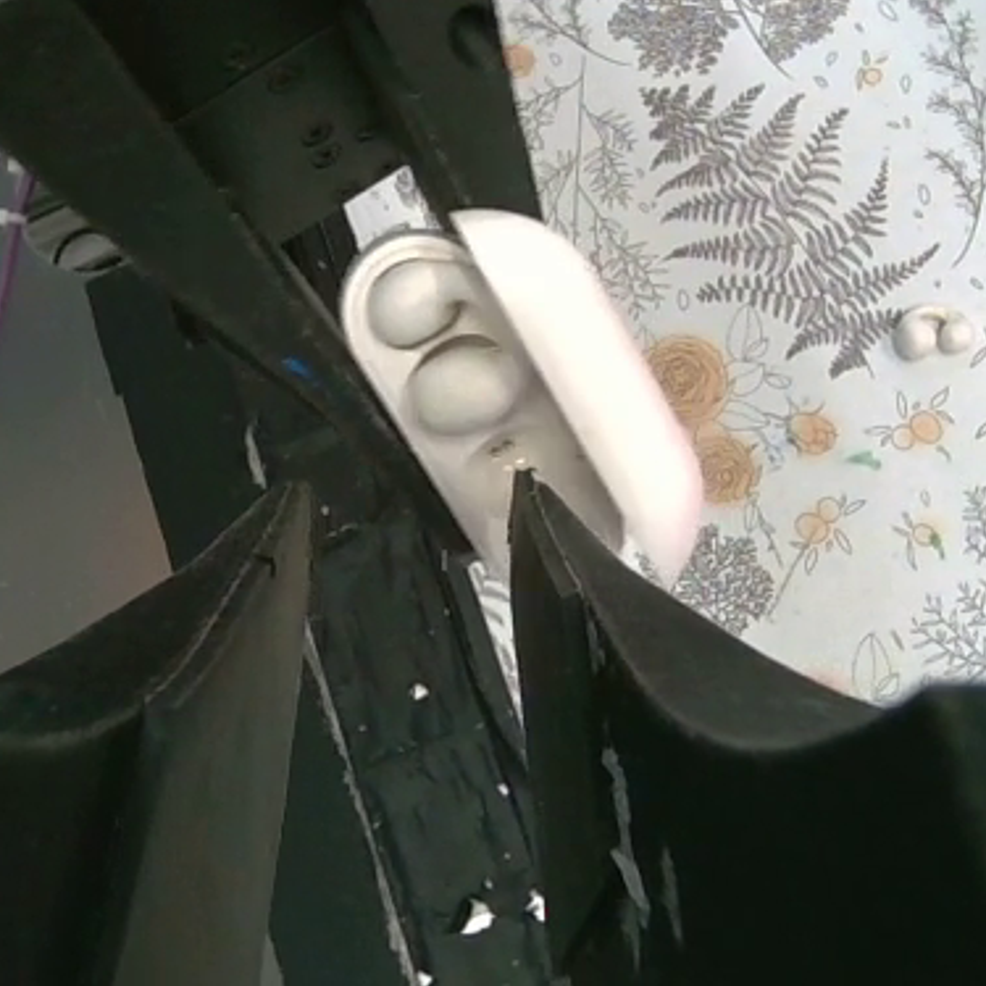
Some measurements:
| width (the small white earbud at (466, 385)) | 1.7 cm |
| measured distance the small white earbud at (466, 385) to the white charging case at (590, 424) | 2.1 cm |
